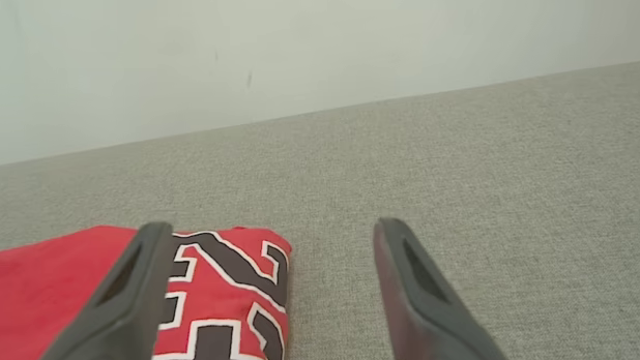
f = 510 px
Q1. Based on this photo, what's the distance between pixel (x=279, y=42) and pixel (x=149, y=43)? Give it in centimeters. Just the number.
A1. 16.1

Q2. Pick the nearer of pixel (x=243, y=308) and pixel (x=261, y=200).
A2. pixel (x=243, y=308)

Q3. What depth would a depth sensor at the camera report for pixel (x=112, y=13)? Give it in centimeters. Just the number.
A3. 61.2

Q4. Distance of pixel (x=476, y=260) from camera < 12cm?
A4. no

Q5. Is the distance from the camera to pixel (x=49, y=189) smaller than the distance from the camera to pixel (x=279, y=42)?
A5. yes

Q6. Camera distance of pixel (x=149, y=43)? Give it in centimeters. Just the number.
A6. 62.6

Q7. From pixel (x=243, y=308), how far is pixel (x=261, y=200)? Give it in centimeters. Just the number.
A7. 13.5

